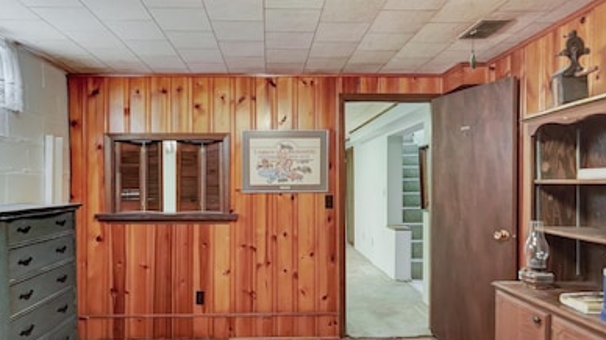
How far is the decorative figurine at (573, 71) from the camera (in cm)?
212.3
